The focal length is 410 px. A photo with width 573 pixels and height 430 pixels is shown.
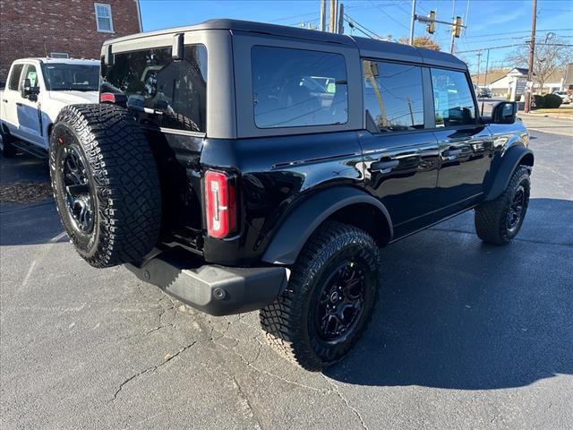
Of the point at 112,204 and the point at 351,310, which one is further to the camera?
the point at 351,310

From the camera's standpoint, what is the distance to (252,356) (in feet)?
9.12

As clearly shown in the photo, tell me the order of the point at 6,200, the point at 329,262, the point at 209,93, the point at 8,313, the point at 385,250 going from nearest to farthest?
the point at 209,93 → the point at 329,262 → the point at 8,313 → the point at 385,250 → the point at 6,200

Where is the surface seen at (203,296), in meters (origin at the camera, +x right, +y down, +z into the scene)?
(-0.43, 0.42, 2.14)

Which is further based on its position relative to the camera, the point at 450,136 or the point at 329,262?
the point at 450,136

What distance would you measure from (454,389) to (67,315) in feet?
9.19

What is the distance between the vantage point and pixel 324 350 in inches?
102

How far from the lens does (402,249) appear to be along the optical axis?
461cm

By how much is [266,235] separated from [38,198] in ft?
18.5

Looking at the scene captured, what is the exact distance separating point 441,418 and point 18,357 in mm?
2647

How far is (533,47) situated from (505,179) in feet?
98.2

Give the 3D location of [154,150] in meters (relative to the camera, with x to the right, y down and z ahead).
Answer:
(-0.78, -0.38, 2.44)

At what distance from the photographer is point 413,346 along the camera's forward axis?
2893 mm

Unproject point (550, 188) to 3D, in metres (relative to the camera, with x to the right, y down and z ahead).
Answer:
(4.78, -0.48, 7.52)

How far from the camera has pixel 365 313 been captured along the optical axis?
2.86 metres

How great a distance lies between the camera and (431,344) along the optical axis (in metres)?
2.91

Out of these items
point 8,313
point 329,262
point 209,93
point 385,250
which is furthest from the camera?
point 385,250

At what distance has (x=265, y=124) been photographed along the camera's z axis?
7.36ft

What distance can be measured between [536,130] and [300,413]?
2025cm

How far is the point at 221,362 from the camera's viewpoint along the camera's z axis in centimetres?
271

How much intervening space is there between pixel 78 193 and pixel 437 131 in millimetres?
2762

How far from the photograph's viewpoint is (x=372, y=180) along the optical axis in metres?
2.85
